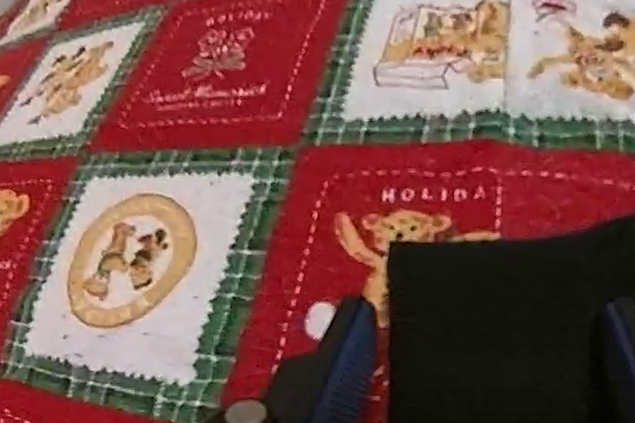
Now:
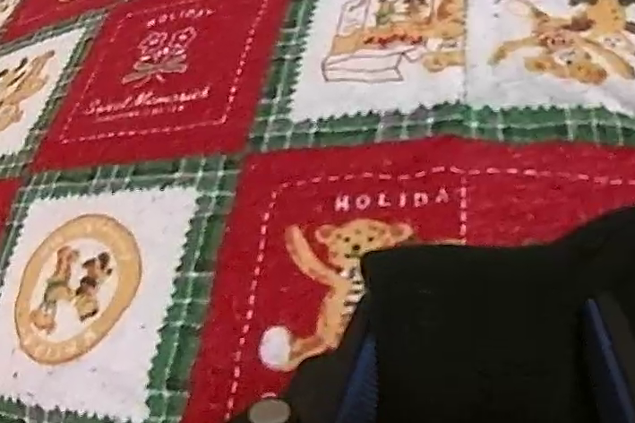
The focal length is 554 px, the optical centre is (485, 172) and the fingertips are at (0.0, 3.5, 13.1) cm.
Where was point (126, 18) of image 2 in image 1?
[185, 16]
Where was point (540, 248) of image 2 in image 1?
[566, 244]
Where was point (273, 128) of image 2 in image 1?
[327, 125]
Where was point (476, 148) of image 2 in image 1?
[512, 152]
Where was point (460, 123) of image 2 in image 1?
[499, 129]
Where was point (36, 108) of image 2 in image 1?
[95, 94]
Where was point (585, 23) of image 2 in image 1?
[616, 44]
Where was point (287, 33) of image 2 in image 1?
[342, 39]
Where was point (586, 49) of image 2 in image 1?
[616, 68]
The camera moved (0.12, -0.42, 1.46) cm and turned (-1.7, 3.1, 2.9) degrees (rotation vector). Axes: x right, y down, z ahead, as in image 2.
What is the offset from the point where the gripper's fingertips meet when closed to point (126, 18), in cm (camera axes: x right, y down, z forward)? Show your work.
In image 1: (185, 16)
Lens distortion: too large to triangulate
Depth by eye ≈ 18.3 cm
Right of the camera ≈ -14.5 cm
Down from the camera ≈ -6.2 cm
Offset = (right, down, depth) − fingertips = (-14.5, -6.2, 18.3) − (0.0, 3.5, 13.1) = (-14.5, -9.7, 5.2) cm
Is that point where the fingertips would close? no
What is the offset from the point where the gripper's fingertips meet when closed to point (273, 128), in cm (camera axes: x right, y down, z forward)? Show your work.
In image 1: (327, 125)
Lens distortion: too large to triangulate
Depth by eye ≈ 14.7 cm
Right of the camera ≈ -5.9 cm
Down from the camera ≈ -1.2 cm
Offset = (right, down, depth) − fingertips = (-5.9, -1.2, 14.7) − (0.0, 3.5, 13.1) = (-5.9, -4.7, 1.6) cm
Is that point where the fingertips would close? no
